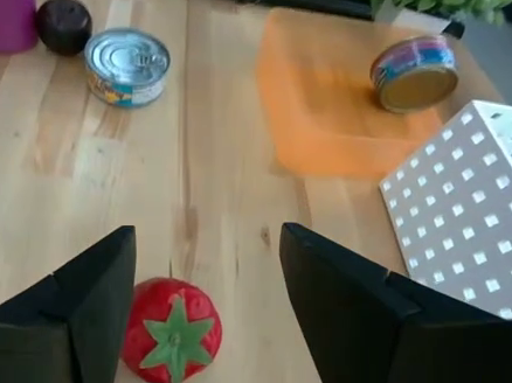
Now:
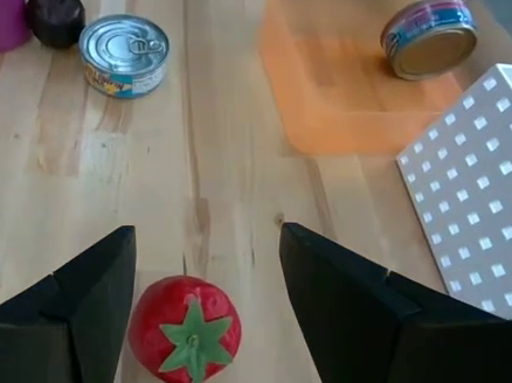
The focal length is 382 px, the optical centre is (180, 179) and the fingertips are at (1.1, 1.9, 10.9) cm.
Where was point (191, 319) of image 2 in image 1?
[174, 318]
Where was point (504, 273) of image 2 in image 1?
[474, 297]
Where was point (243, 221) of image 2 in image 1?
[230, 232]
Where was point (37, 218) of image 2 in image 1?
[30, 214]
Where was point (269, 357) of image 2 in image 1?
[247, 363]
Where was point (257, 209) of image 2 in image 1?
[244, 222]
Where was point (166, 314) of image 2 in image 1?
[150, 312]
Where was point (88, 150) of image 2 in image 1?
[84, 153]
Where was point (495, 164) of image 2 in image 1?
[469, 192]
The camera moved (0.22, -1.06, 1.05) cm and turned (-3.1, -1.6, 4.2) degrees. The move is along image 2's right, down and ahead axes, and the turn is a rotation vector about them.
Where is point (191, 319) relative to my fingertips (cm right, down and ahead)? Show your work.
Match in image 1: (174, 318)
Lens distortion: small
Without the rotation = (174, 318) rotated by (3.1, 1.6, -4.2) degrees = (194, 295)
Shift in y = 295 − 319 = -24 px
Pixels from centre = 295 − 179 = 116 px
Depth = (focal length × move down − pixels from centre × move ahead) ÷ shift = (382 × (-1.06) − 116 × 1.05) ÷ (-24) = (-404.92 − 121.8) ÷ (-24) = -526.72 ÷ (-24) = 21.9 cm
Right of the camera = (x − centre x) × depth ÷ focal length = (191 − 180) × 21.9 ÷ 382 = 0.6 cm
Down from the camera = (y − centre y) × depth ÷ focal length = (319 − 179) × 21.9 ÷ 382 = 8.0 cm
Offset = (right, down, depth) − fingertips = (0.6, 8.0, 21.9) − (1.1, 1.9, 10.9) = (-0.5, 6.1, 11.0) cm
Would the fingertips close on that exact spot? no
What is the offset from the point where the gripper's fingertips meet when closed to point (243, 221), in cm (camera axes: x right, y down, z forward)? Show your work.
Match in image 1: (230, 232)
Lens distortion: small
Without the rotation = (230, 232) rotated by (3.1, 1.6, -4.2) degrees = (244, 207)
Shift in y = 207 − 221 = -14 px
Pixels from centre = 207 − 179 = 28 px
Depth = (focal length × move down − pixels from centre × move ahead) ÷ shift = (382 × (-1.06) − 28 × 1.05) ÷ (-14) = (-404.92 − 29.4) ÷ (-14) = -434.32 ÷ (-14) = 31.0 cm
Right of the camera = (x − centre x) × depth ÷ focal length = (243 − 180) × 31.0 ÷ 382 = 5.1 cm
Down from the camera = (y − centre y) × depth ÷ focal length = (221 − 179) × 31.0 ÷ 382 = 3.4 cm
Offset = (right, down, depth) − fingertips = (5.1, 3.4, 31.0) − (1.1, 1.9, 10.9) = (4.0, 1.5, 20.1) cm
Would the fingertips close on that exact spot? no
